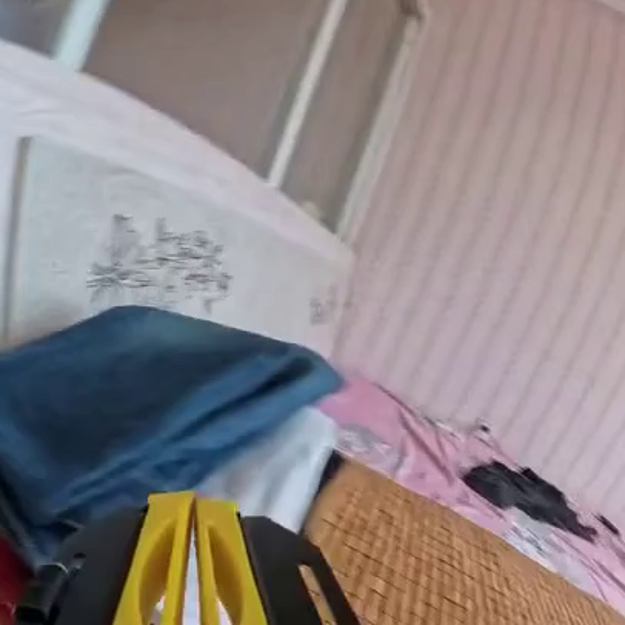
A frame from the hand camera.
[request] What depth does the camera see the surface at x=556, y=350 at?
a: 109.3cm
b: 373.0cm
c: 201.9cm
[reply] c: 201.9cm
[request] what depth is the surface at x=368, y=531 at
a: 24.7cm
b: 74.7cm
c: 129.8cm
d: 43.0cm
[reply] b: 74.7cm
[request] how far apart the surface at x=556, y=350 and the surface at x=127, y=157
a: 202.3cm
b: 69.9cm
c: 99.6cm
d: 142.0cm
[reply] a: 202.3cm
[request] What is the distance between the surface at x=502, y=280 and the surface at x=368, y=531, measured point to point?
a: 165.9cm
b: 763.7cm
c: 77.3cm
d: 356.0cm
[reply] a: 165.9cm
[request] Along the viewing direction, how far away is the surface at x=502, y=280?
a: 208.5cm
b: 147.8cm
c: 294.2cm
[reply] a: 208.5cm
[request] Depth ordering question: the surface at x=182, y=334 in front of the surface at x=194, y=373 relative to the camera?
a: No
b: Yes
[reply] a: No
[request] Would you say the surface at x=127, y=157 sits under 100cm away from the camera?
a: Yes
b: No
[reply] a: Yes
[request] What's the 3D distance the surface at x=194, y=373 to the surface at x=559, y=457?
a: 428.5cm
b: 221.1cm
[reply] b: 221.1cm
